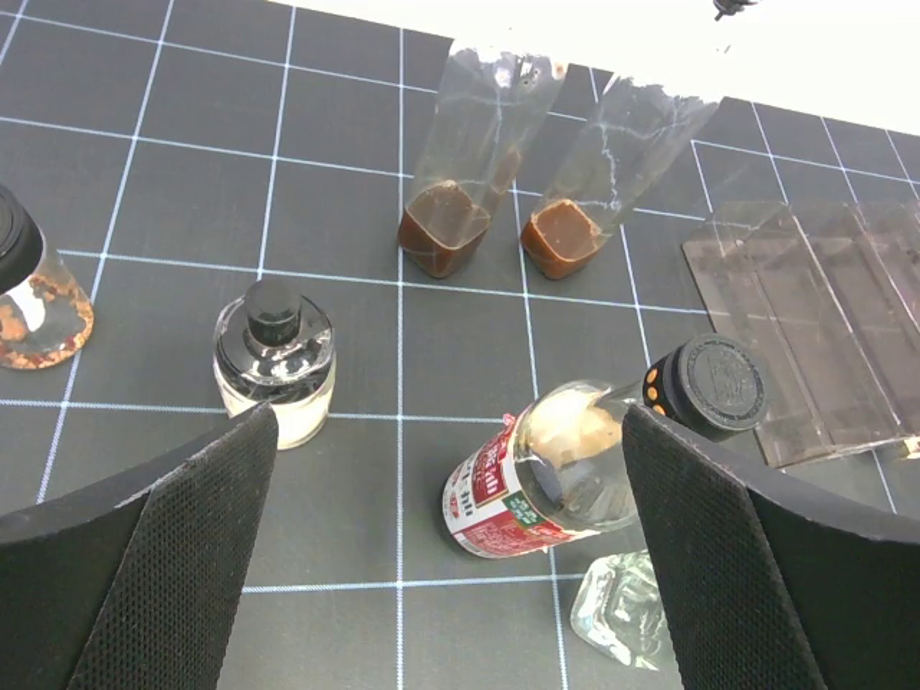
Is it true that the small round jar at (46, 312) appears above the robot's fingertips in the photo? yes
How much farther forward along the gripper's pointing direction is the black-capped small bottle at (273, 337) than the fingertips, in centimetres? 8.9 centimetres
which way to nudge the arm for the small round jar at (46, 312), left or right left
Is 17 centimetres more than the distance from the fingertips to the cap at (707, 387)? yes
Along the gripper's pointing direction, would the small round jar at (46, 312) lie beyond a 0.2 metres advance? no
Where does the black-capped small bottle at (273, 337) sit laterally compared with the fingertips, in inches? left 3.2 inches
